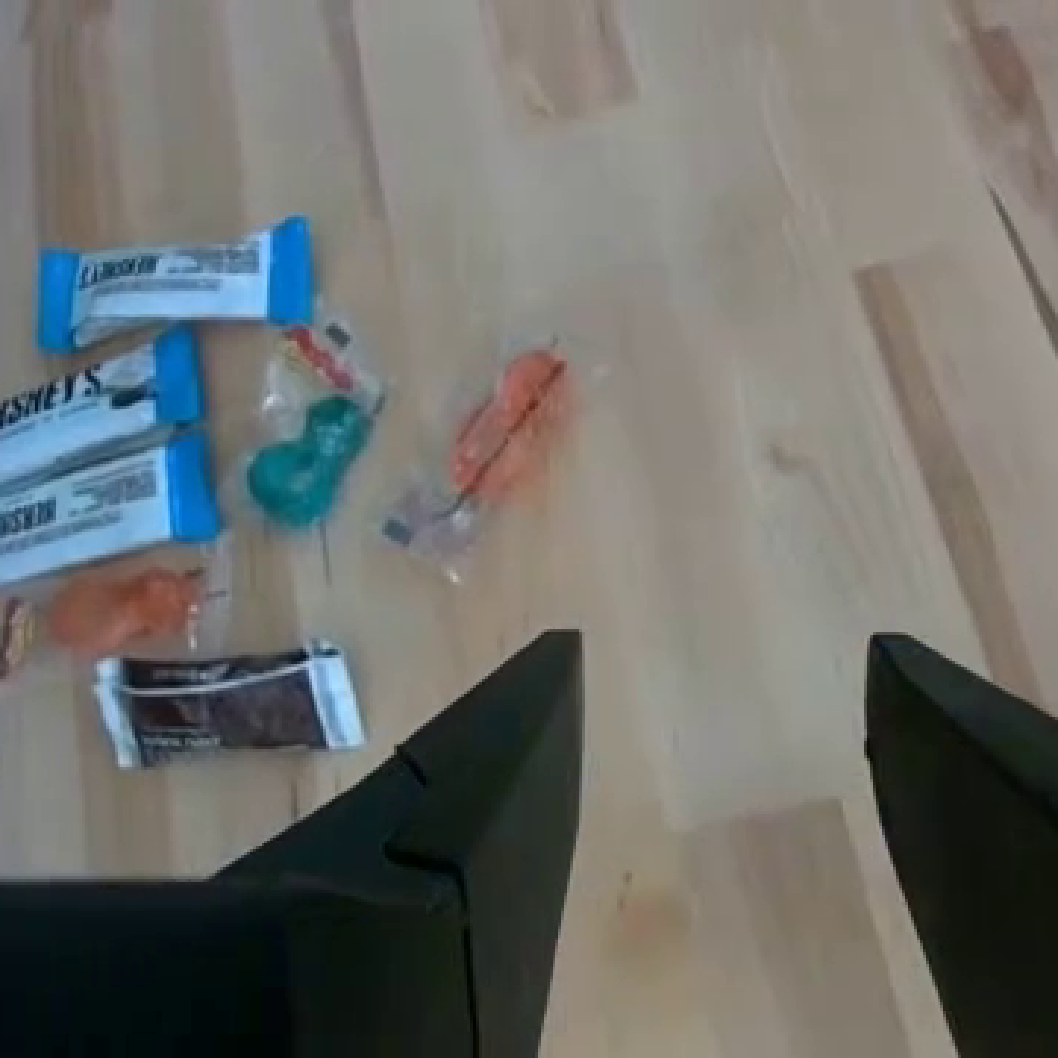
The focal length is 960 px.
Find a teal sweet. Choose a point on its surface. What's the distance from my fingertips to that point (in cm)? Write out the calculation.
Where the fingertips would meet: pixel (751, 688), depth ≈ 10.9 cm
Teal sweet: pixel (298, 468), depth ≈ 27.6 cm
Ahead = object depth - fingertip depth = 27.6 - 10.9 = 16.7 cm
Right of the fingertips ≈ -11.4 cm
Down from the fingertips ≈ -3.5 cm
Distance = sqrt(ahead^2 + right^2 + down^2) = sqrt(16.7^2 + (-11.4)^2 + (-3.5)^2) = 20.5 cm
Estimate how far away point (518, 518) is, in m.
0.267
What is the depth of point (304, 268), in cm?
29.4
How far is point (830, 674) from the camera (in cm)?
24.1
